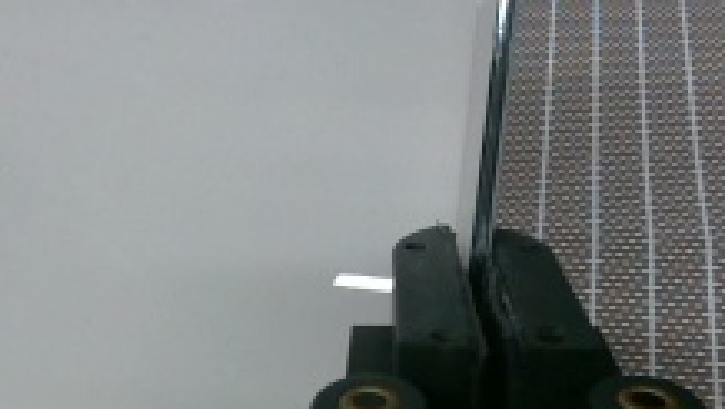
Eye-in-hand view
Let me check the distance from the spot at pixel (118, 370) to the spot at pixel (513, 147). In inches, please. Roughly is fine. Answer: 4
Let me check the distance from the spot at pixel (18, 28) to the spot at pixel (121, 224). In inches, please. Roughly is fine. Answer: 2
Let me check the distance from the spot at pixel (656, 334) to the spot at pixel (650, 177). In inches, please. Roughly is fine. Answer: 2
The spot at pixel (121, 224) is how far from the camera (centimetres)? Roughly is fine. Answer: 15
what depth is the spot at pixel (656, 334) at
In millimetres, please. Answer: 156
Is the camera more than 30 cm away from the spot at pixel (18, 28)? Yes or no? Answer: No
